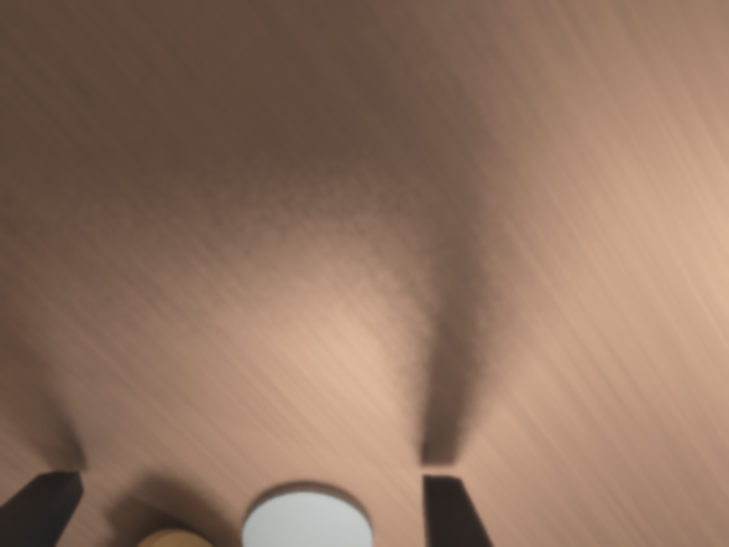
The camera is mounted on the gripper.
3D dist the coin at (306, 520) to the point at (695, 87): 0.097 m
the point at (434, 244) z distance from camera: 0.093 m
the coin at (306, 520) depth from viewpoint: 0.114 m
distance camera to the point at (651, 475): 0.112 m
sensor-to-point at (695, 87) distance: 0.084 m
nearest to cam (the point at (101, 475)|the point at (255, 22)): the point at (255, 22)
which farther the point at (621, 510) vs the point at (117, 265): the point at (621, 510)
